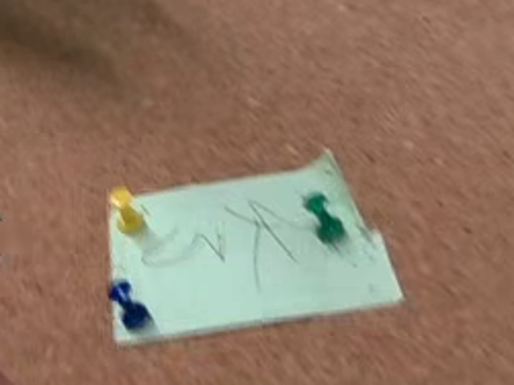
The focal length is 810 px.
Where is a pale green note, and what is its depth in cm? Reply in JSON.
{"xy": [230, 257], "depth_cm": 22.4}
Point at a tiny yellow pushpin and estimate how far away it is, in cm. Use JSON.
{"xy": [130, 218], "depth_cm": 23.2}
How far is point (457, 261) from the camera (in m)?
0.22
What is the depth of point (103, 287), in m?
0.22
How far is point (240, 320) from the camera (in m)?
0.21
